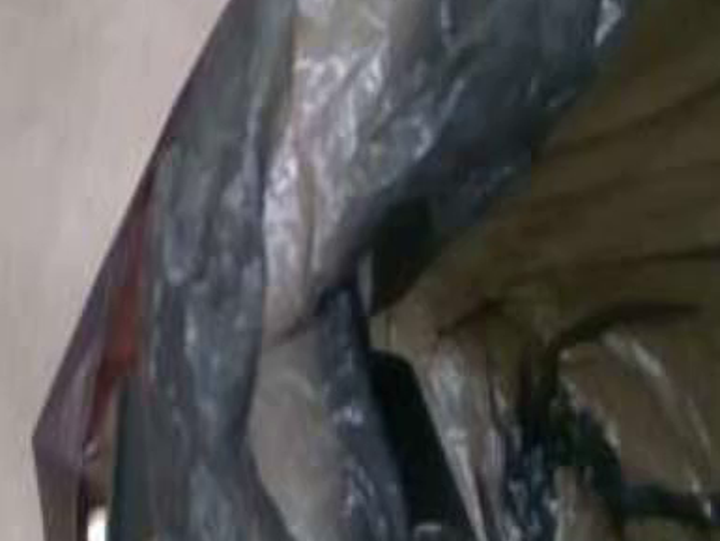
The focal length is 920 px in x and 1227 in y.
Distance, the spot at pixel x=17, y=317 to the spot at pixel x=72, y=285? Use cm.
About 4 centimetres.
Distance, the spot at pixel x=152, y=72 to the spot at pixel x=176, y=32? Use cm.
About 4 centimetres.
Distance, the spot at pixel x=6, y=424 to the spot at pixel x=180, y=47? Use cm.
About 28 centimetres.
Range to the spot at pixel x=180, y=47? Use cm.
I'd say 69 centimetres.
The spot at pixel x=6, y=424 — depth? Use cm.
I'd estimate 50 centimetres.
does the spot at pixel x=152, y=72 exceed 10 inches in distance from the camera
Yes.
